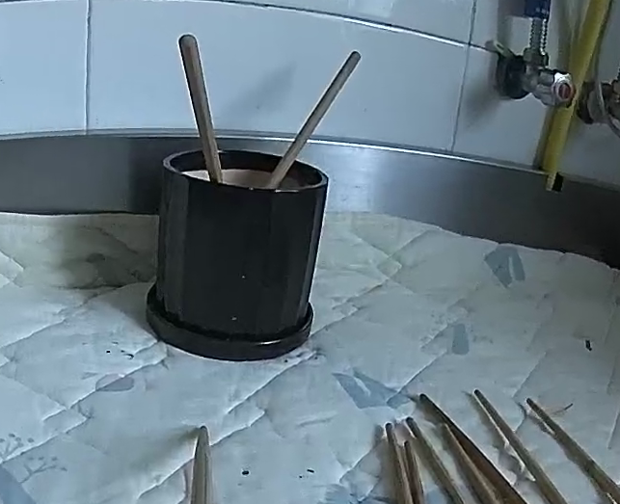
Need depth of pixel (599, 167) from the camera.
65 cm

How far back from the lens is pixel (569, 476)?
31 cm

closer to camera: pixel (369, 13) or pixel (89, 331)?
Pixel (89, 331)

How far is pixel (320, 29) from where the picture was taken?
48 cm

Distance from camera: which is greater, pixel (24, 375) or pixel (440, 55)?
Pixel (440, 55)

